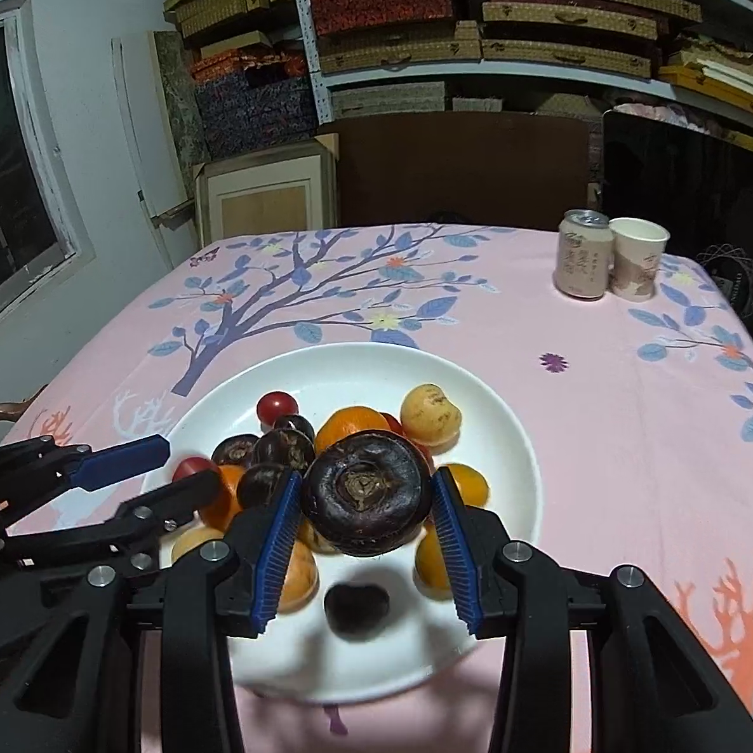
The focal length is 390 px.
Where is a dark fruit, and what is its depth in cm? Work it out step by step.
Pixel: (366, 491)
Edge pixels: (314, 526), (423, 460)
Size in the image = √((423 − 314)² + (526 − 460)²) = 127 px
True size ≈ 4.1 cm
Distance = focal length × true size ÷ size in the image = 390 × 4.1 ÷ 127 = 12.6 cm
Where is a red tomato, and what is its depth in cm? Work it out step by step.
Pixel: (278, 402)
Edge pixels: (257, 415), (293, 398)
Size in the image = √((293 − 257)² + (415 − 398)²) = 40 px
True size ≈ 3.0 cm
Distance = focal length × true size ÷ size in the image = 390 × 3.0 ÷ 40 = 29.2 cm
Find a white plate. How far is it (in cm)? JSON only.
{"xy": [299, 661], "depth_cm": 16.6}
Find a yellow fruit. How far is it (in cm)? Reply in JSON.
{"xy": [472, 486], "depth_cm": 20.5}
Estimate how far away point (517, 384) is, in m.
0.312
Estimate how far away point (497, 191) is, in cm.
108.9
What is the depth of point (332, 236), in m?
0.598
